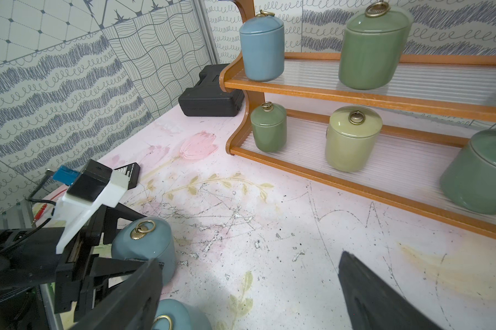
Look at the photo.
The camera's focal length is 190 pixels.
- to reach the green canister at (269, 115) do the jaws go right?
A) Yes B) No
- A) Yes
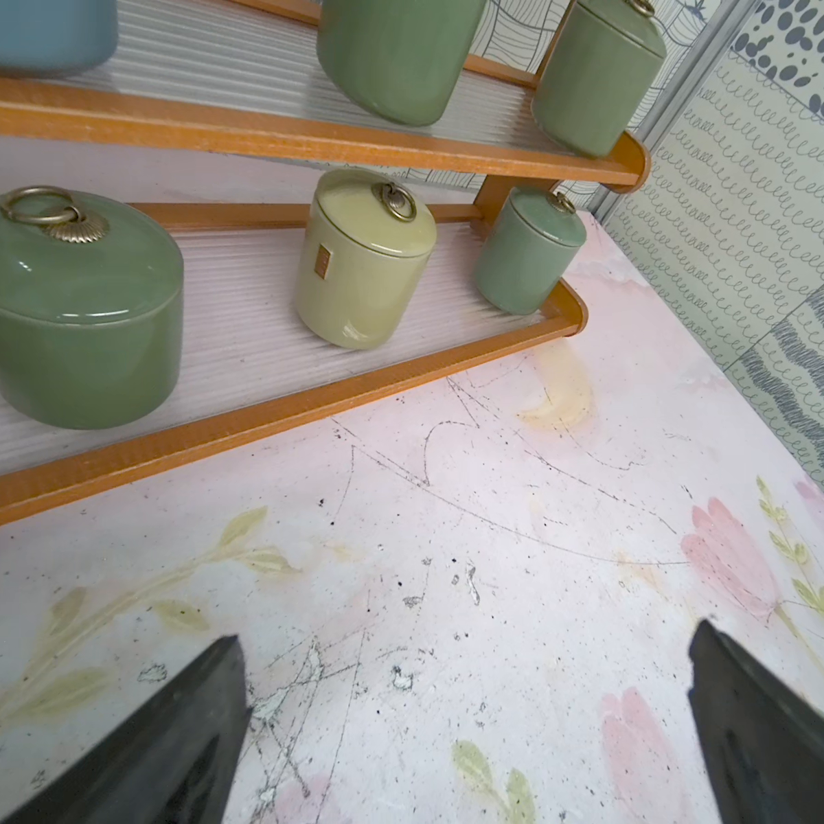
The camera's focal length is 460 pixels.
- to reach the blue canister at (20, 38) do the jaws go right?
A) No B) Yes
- A) No
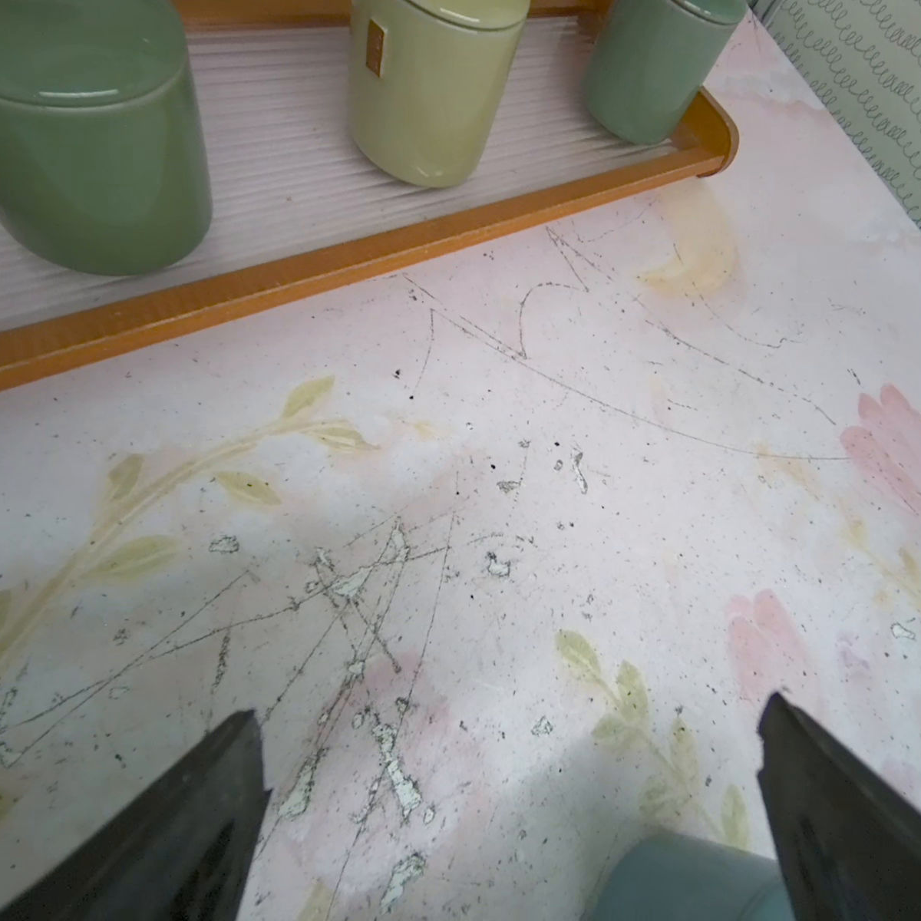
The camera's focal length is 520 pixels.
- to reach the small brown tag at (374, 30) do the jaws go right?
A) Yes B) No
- B) No
